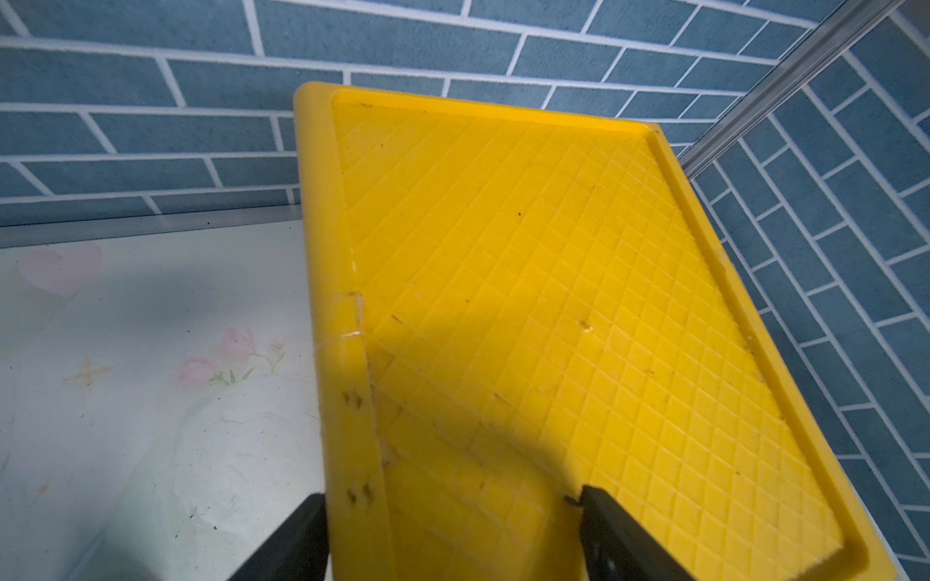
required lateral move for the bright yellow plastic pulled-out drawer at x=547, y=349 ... Right.
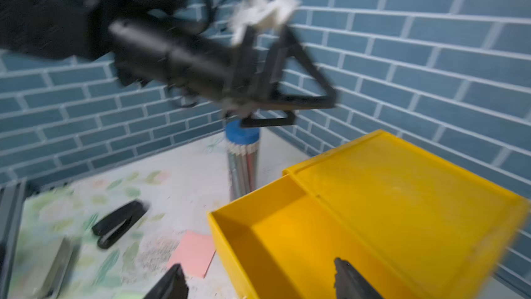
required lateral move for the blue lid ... Left.
